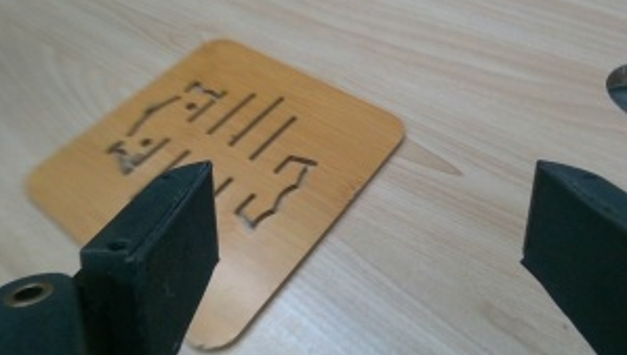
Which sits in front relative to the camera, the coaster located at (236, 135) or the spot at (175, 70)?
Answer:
the coaster located at (236, 135)
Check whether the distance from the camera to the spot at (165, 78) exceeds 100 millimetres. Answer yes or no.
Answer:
yes
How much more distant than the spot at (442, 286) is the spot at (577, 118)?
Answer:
44 millimetres
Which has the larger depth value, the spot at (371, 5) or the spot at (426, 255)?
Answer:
the spot at (371, 5)
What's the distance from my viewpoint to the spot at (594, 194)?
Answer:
80 millimetres
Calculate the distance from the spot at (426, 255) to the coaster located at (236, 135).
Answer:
110 millimetres
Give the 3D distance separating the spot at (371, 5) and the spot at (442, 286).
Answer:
197 millimetres
